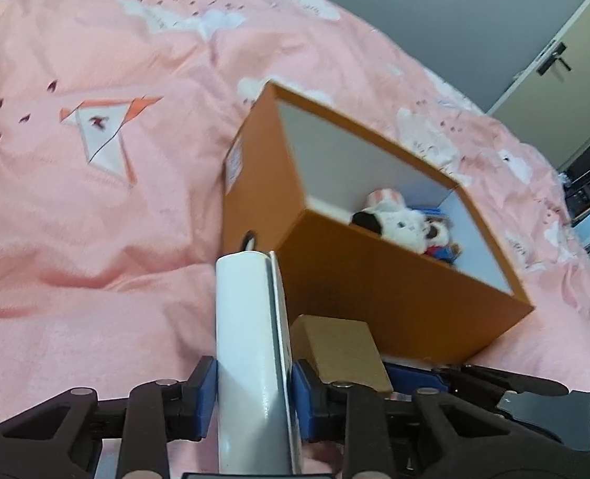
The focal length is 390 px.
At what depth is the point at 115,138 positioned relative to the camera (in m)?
0.341

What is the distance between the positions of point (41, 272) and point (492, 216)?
738mm

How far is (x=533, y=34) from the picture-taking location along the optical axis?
167.4 cm

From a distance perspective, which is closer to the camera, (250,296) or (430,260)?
(250,296)

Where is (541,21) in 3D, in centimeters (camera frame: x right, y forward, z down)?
(139.6, 160.6, -124.1)

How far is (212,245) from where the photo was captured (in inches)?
13.64

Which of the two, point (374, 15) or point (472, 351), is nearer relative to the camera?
point (472, 351)

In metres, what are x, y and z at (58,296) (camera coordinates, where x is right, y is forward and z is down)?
(-0.143, 0.205, 0.033)

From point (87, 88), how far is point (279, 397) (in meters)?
0.401

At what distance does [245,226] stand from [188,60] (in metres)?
0.305

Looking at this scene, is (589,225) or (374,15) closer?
(374,15)

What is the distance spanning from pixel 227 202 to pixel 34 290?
0.671 feet

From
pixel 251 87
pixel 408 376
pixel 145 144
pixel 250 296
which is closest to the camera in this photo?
pixel 250 296

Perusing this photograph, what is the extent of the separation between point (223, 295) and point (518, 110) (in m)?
2.426

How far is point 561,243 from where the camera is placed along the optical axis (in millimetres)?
866

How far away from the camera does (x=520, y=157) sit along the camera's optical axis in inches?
45.51

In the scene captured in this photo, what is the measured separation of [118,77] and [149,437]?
447mm

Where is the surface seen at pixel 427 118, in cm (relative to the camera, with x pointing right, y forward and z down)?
(27.0, 73.7, -24.7)

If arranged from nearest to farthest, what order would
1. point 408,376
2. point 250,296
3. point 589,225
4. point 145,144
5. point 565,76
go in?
point 250,296, point 408,376, point 145,144, point 565,76, point 589,225

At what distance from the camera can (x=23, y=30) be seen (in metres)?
0.364

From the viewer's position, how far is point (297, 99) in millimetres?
397

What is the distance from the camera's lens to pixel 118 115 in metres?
0.359

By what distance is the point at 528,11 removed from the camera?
5.220ft
